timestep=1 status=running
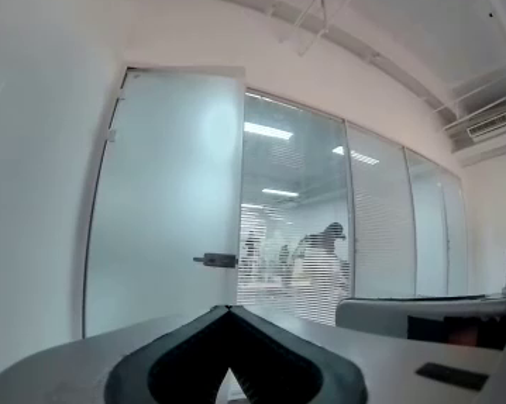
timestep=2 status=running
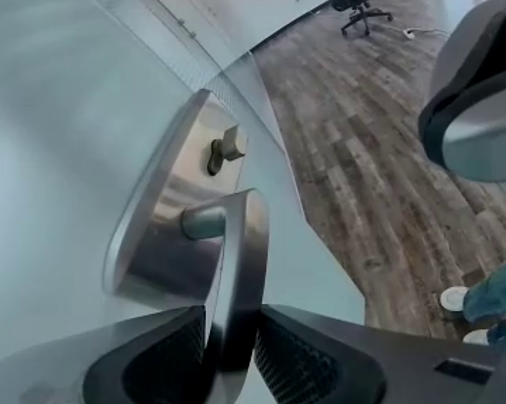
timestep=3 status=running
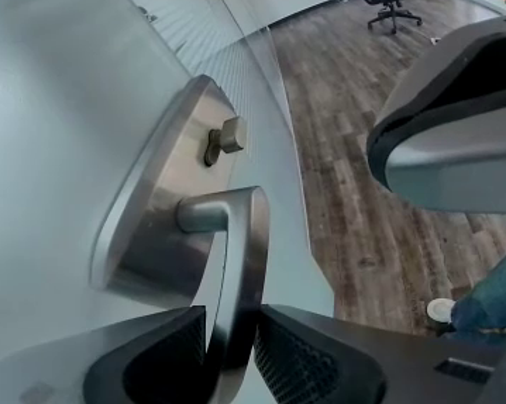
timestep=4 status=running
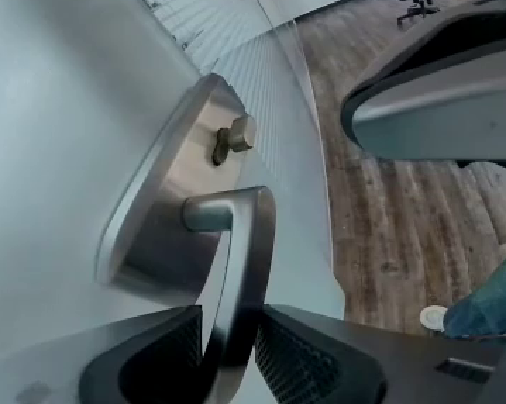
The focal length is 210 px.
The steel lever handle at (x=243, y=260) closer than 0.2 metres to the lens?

Yes

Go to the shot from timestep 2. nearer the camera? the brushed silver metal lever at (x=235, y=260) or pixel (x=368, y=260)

The brushed silver metal lever at (x=235, y=260)

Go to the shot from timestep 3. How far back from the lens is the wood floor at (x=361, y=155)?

1.25 metres

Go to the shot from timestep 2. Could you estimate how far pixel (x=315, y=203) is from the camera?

1.28 metres

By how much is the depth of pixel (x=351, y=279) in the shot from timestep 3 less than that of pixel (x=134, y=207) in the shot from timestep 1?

0.23 metres

